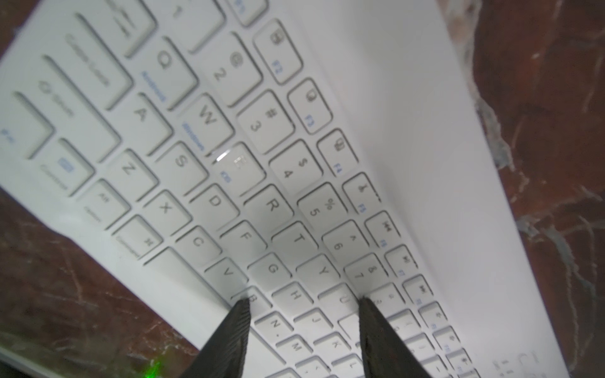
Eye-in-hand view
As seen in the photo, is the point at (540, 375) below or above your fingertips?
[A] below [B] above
[A]
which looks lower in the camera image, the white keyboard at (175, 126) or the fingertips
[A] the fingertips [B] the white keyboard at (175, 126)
[A]
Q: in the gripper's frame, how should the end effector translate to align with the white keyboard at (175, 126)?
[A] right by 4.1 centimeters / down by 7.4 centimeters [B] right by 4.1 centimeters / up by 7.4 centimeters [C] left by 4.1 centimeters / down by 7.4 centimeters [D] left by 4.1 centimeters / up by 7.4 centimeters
[D]
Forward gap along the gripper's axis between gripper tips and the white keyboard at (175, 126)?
0.8 centimeters
